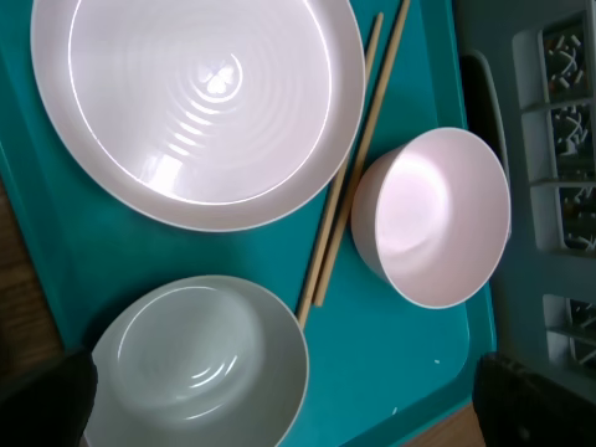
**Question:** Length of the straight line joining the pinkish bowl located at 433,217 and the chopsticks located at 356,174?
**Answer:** 7.7cm.

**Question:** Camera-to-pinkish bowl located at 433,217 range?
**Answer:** 31.9cm.

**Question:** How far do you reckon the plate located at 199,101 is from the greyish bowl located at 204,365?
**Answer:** 16.5cm.

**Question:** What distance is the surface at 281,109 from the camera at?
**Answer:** 26.0cm.

